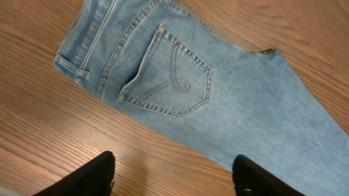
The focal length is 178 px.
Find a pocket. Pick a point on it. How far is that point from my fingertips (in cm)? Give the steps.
Where the fingertips would meet: at (173, 161), depth ≈ 9.5 cm
Pocket: at (169, 76), depth ≈ 32.3 cm
Ahead = object depth - fingertip depth = 32.3 - 9.5 = 22.8 cm
Right of the fingertips ≈ -0.8 cm
Down from the fingertips ≈ -7.4 cm
Total distance = √(ahead² + right² + down²) = √(22.8² + (-0.8)² + (-7.4)²) = 24.0 cm
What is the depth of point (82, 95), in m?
0.31
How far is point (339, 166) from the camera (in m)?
0.43
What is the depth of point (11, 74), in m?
0.28
